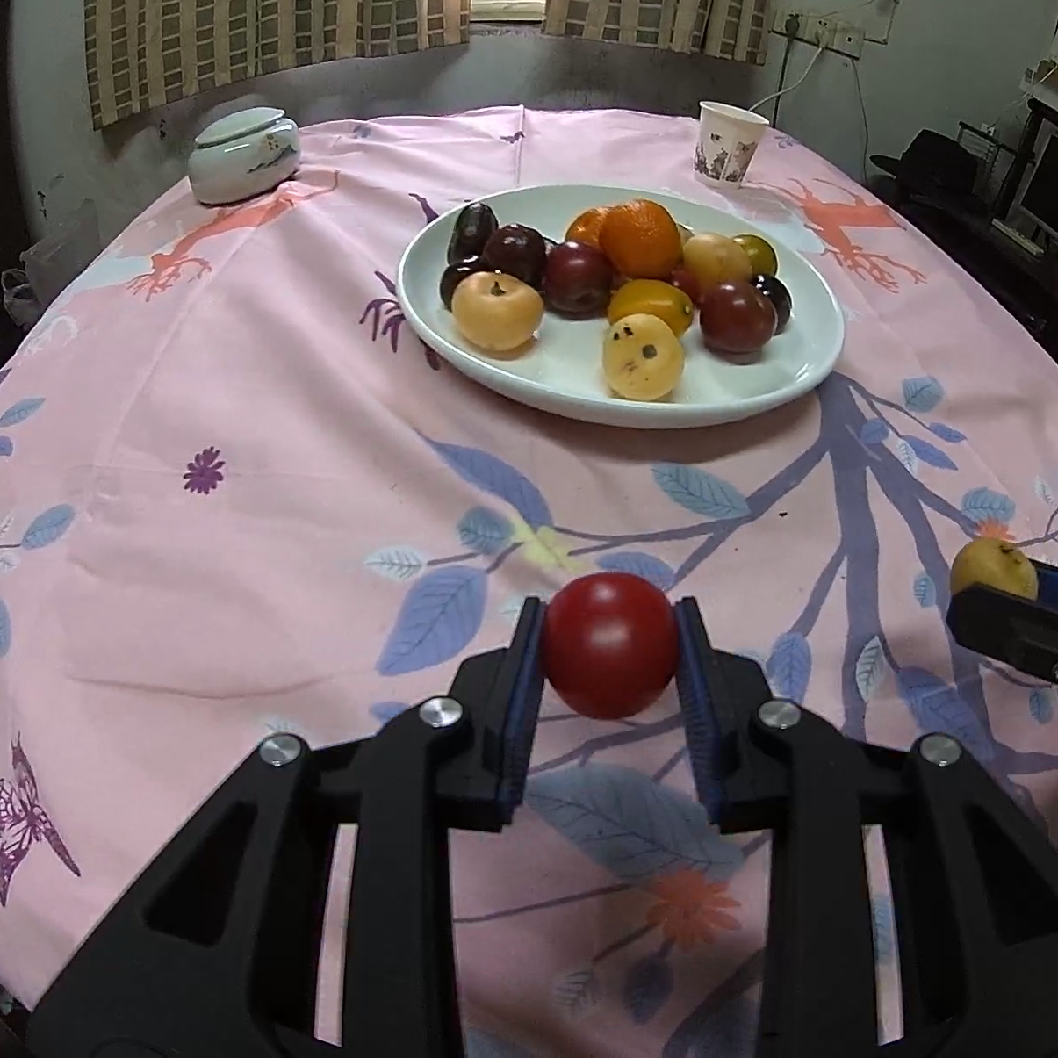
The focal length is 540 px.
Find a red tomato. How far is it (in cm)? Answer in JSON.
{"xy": [610, 657], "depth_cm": 10.1}
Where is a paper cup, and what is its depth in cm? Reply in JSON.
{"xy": [729, 143], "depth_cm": 45.0}
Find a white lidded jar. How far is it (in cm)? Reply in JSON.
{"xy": [244, 154], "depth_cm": 38.7}
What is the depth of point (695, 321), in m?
0.30
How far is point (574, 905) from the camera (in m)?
0.12
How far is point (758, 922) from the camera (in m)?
0.11
